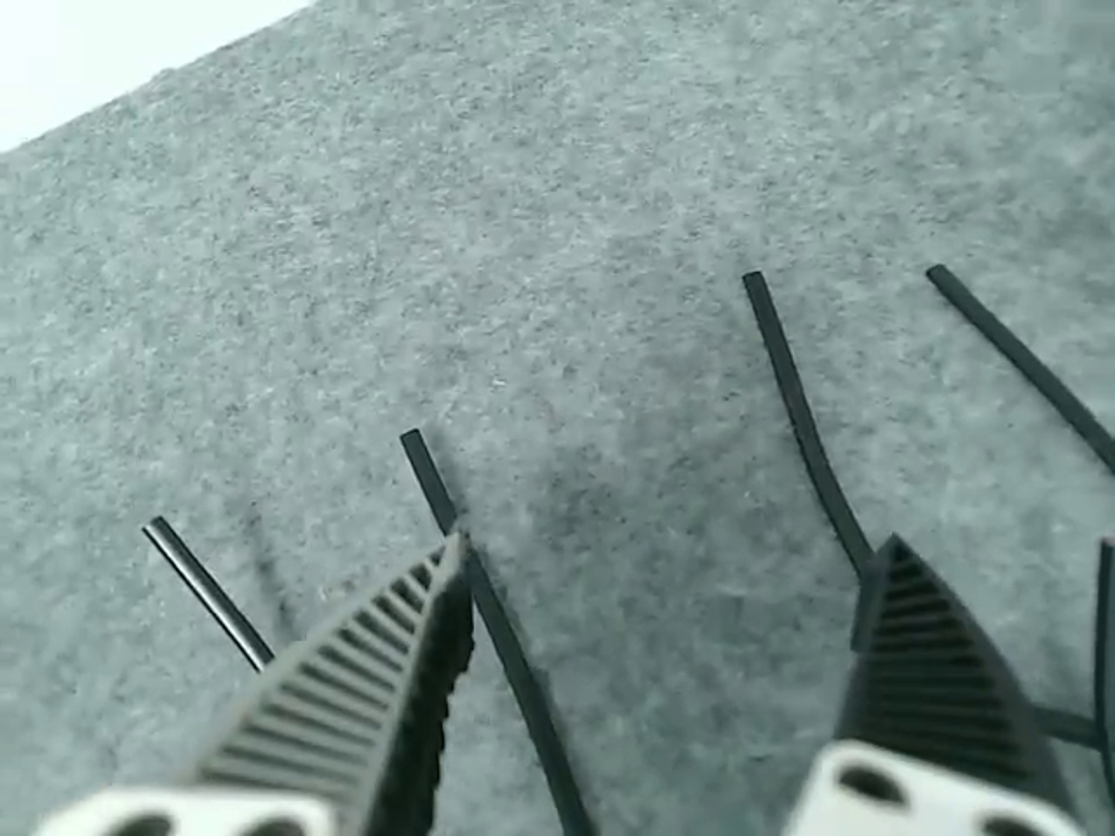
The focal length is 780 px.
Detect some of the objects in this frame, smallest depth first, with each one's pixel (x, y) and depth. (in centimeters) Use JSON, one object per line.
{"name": "black rubber strip", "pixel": [1105, 619], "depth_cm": 16.7}
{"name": "black rubber strip", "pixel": [533, 704], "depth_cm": 17.9}
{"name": "black rubber strip", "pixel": [830, 493], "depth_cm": 19.0}

